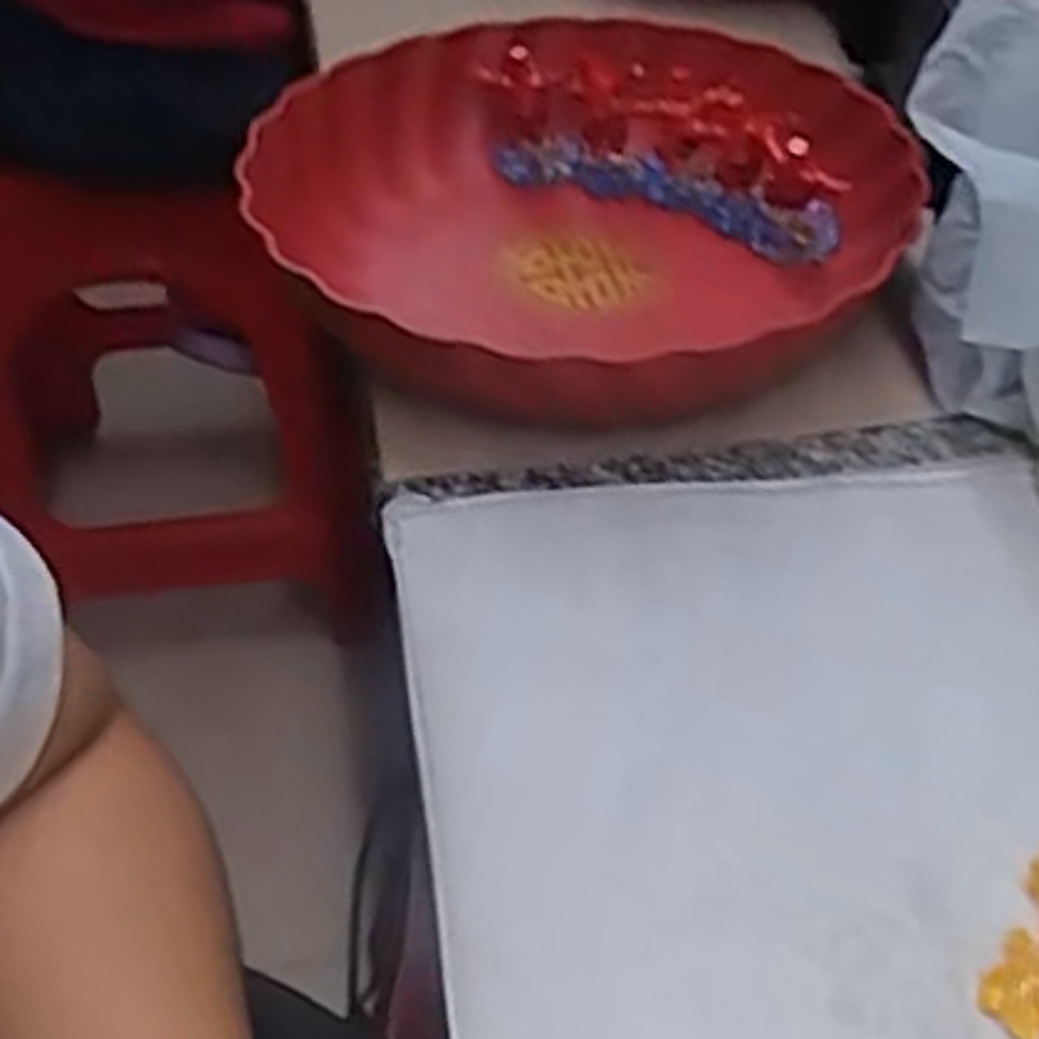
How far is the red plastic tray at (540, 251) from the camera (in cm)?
53.9
